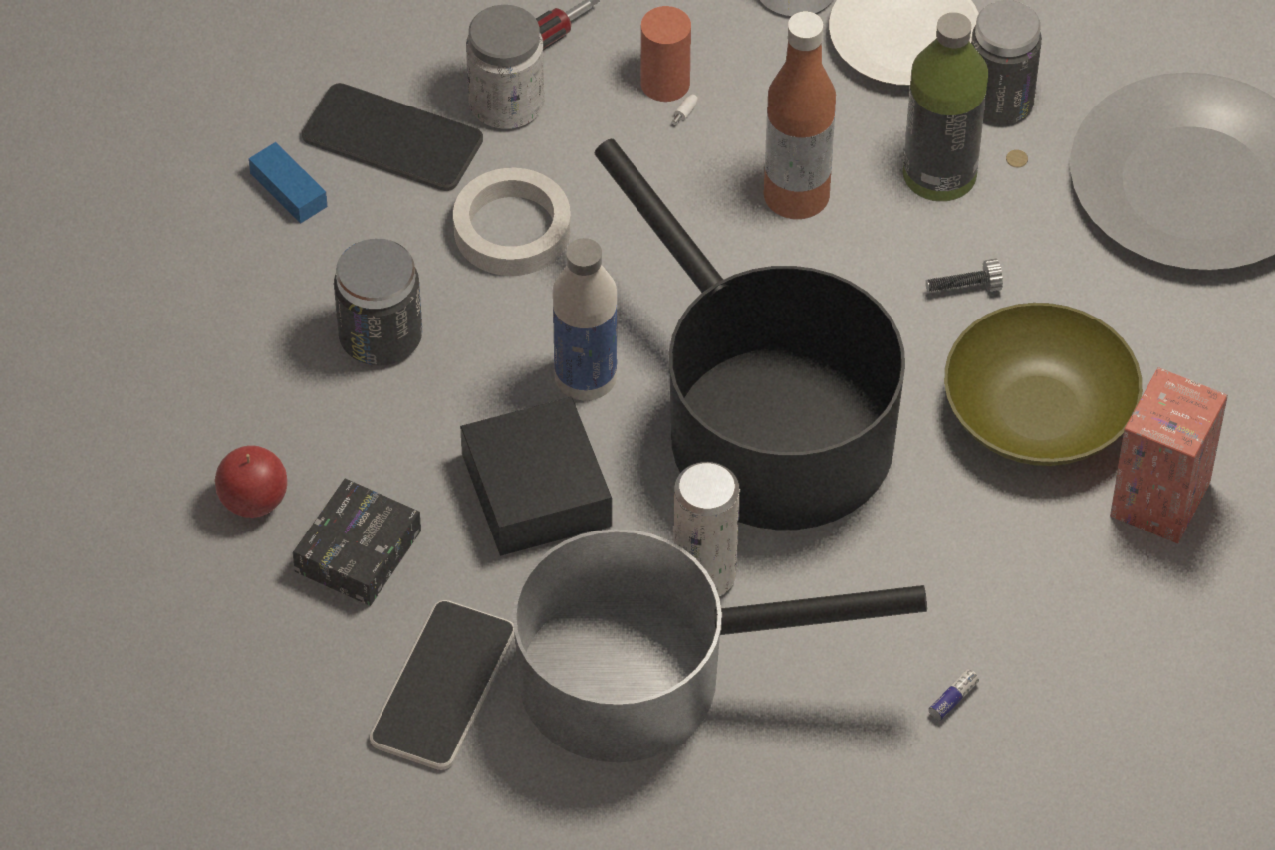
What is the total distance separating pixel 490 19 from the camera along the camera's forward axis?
3.721 m

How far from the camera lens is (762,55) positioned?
3.834m

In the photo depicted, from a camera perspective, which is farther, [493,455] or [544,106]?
[544,106]

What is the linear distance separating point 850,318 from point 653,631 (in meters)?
0.333

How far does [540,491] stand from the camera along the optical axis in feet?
11.459

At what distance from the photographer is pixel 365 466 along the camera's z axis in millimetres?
3560

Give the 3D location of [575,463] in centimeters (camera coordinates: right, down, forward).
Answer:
(-5.3, 3.3, 351.0)

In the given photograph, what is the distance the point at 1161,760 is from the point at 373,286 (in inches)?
30.90

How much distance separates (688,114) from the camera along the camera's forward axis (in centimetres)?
378.5

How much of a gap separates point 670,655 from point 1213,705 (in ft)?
1.483

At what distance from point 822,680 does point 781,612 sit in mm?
109

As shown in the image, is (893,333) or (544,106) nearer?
(893,333)

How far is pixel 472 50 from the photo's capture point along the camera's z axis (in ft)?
12.185

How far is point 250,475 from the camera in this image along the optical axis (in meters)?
3.487

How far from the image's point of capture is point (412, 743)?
3.387 metres

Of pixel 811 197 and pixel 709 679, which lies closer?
pixel 709 679

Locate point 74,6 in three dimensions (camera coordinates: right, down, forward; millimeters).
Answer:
(-528, -392, 3867)
